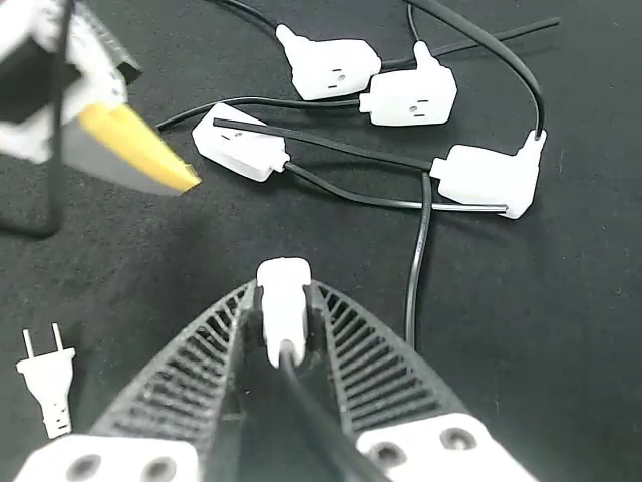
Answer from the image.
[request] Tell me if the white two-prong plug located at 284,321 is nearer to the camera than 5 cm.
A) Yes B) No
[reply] B
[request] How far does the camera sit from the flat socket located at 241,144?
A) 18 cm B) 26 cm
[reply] B
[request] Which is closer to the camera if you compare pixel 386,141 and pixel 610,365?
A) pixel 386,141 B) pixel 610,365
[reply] B
